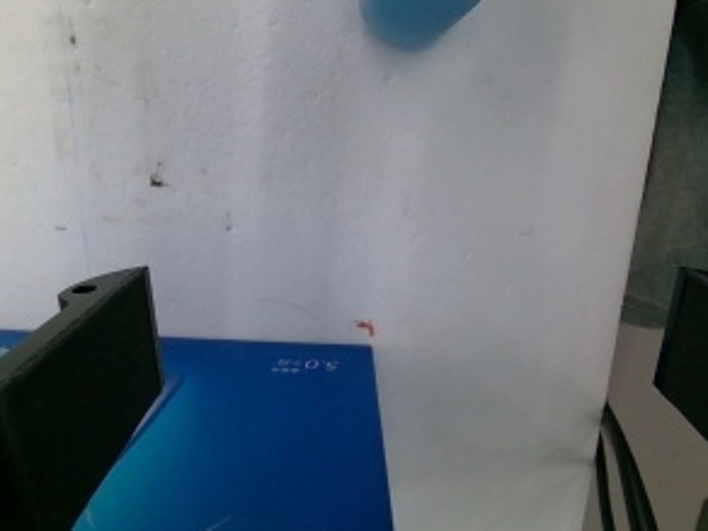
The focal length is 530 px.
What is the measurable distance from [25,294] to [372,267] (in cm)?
18.8

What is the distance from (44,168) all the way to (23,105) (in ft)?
0.10

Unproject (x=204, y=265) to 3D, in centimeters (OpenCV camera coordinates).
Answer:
(-8.0, 0.0, 28.4)

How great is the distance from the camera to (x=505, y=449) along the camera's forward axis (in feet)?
1.04

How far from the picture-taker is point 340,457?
0.643 feet

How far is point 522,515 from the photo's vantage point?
32.9 centimetres

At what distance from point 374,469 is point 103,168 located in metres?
0.20

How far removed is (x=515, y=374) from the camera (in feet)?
1.00

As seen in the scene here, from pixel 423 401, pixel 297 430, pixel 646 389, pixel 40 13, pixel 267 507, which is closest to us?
pixel 267 507

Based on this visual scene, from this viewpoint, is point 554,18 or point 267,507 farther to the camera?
point 554,18

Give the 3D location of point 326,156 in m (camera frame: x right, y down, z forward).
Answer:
(-0.014, -0.056, 0.272)

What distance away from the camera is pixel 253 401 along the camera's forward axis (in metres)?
0.23

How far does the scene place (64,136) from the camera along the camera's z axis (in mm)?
267

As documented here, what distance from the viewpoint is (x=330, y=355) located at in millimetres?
282

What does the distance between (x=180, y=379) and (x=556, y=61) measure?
0.789 feet

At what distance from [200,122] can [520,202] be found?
6.72 inches

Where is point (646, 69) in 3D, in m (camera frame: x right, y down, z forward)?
(0.148, -0.100, 0.264)

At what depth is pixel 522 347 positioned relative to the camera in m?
0.30

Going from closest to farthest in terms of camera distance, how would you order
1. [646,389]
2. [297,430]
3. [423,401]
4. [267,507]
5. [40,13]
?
[267,507]
[297,430]
[40,13]
[423,401]
[646,389]

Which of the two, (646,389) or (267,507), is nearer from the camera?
(267,507)

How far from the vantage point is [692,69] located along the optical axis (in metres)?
0.37

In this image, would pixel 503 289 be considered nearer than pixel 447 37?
No

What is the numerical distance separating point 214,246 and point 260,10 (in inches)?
4.68
